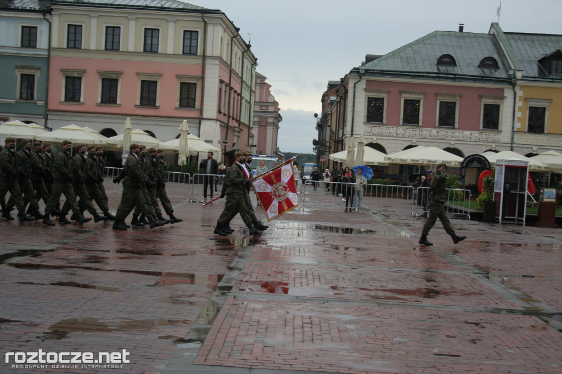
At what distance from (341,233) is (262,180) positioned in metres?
2.36

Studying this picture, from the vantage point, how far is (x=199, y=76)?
128 feet

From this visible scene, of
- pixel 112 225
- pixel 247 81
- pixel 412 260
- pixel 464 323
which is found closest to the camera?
pixel 464 323

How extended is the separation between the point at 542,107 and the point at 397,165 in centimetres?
1049

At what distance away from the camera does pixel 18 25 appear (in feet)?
130

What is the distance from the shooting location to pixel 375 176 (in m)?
35.7

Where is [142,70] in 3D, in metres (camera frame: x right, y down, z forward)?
(-9.57, -8.09, 39.22)

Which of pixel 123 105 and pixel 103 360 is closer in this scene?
pixel 103 360

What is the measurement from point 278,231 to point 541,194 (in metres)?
10.1

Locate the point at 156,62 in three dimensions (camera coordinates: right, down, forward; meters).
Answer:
(-8.64, -8.60, 39.12)

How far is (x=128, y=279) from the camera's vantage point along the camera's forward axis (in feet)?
24.3

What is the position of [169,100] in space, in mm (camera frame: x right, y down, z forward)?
(-7776, -6056, 39375)

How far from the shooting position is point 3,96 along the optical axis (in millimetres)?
39812

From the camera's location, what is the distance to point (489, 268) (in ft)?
32.1

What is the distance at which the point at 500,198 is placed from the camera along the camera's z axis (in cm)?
1883

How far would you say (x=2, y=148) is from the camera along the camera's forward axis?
42.9 feet

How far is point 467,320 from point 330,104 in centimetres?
6598

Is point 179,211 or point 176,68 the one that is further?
point 176,68

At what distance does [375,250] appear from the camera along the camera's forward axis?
11.2 meters

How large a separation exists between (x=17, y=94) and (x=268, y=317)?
129ft

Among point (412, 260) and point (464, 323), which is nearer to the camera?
point (464, 323)

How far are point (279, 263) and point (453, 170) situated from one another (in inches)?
1193

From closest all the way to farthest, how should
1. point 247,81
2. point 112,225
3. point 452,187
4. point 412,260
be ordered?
1. point 412,260
2. point 112,225
3. point 452,187
4. point 247,81
